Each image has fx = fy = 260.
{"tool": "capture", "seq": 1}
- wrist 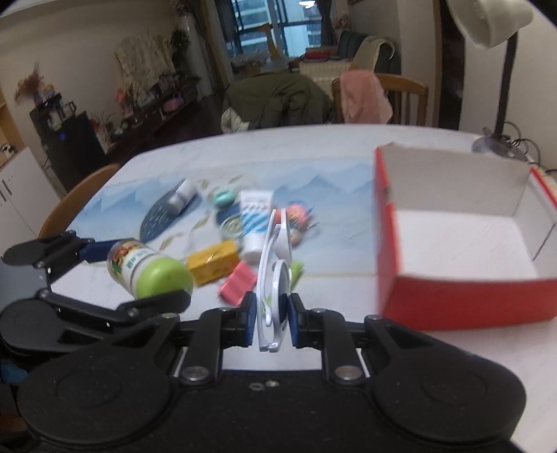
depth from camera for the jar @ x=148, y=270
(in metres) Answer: 0.15 m
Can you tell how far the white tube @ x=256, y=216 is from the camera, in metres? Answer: 0.37 m
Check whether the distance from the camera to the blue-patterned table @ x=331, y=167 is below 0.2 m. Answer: nope
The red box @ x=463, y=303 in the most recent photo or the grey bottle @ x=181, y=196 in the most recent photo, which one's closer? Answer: the red box
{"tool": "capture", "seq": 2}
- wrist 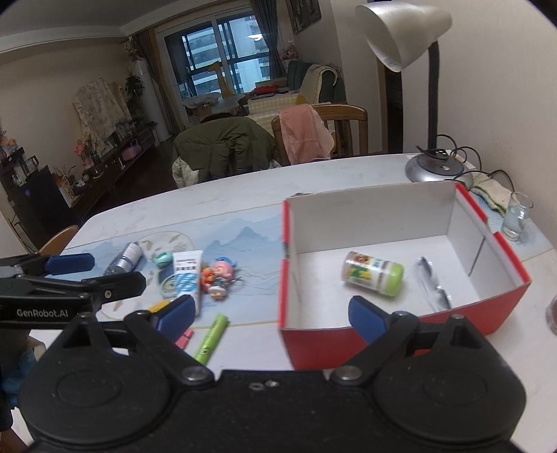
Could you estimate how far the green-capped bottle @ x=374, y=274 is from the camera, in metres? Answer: 0.32 m
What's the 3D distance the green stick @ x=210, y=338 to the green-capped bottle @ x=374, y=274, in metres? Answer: 0.23 m
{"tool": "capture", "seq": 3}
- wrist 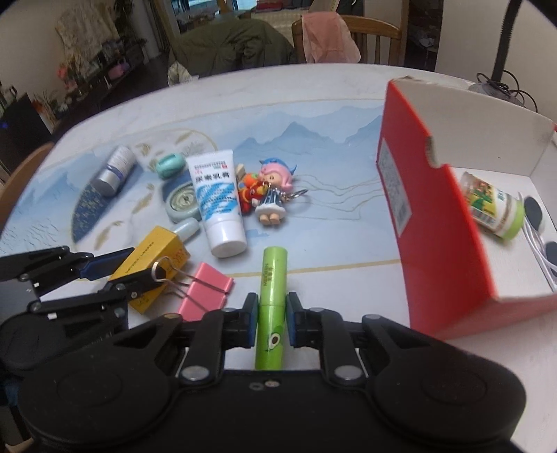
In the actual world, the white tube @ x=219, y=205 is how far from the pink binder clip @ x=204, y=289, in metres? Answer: 0.08 m
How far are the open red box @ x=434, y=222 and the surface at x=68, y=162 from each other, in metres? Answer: 0.62 m
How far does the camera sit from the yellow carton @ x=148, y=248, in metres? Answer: 0.20 m
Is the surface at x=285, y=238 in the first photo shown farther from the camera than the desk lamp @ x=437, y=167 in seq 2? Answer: nope
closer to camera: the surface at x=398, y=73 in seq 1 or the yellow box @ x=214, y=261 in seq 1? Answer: the yellow box @ x=214, y=261 in seq 1
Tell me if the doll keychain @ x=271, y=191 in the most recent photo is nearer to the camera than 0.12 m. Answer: nope
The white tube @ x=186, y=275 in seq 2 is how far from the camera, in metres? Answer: 0.40 m
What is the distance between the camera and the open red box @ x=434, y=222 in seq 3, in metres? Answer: 0.14 m
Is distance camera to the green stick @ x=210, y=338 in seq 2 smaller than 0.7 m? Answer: yep
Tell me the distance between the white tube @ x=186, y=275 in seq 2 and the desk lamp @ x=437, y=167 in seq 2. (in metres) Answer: 0.58 m
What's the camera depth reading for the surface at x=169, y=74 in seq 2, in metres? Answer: 3.89 m
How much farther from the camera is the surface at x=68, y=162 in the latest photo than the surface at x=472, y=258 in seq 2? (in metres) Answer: 0.11 m
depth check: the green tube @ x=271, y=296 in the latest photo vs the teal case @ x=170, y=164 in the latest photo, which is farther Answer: the teal case
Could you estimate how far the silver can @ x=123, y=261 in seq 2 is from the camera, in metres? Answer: 0.46 m
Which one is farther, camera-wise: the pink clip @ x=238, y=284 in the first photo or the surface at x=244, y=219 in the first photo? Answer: the surface at x=244, y=219 in the first photo
